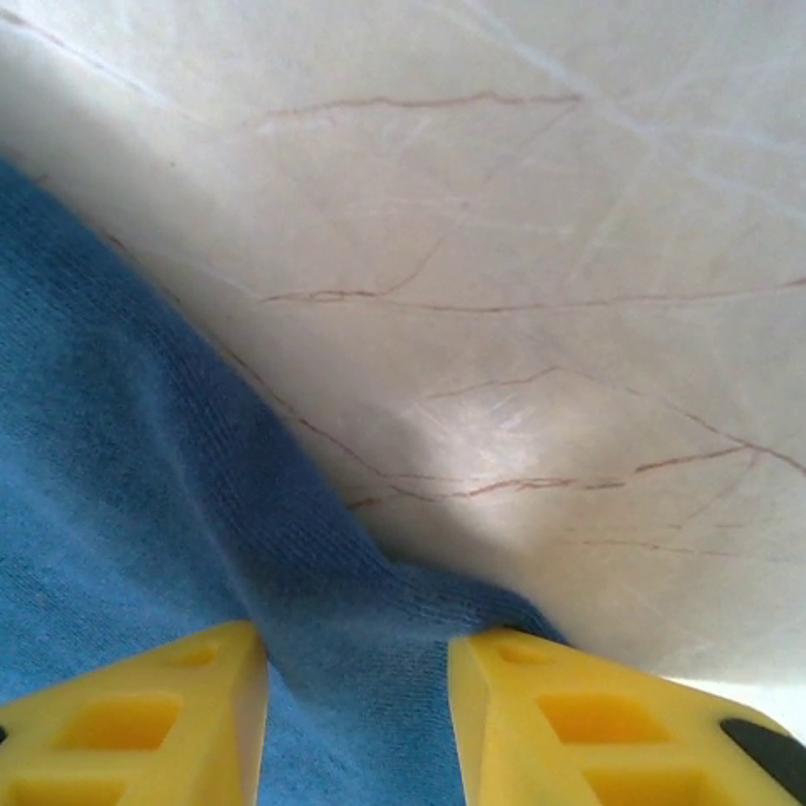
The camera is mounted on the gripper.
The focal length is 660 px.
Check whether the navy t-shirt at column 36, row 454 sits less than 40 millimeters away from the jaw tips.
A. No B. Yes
A. No
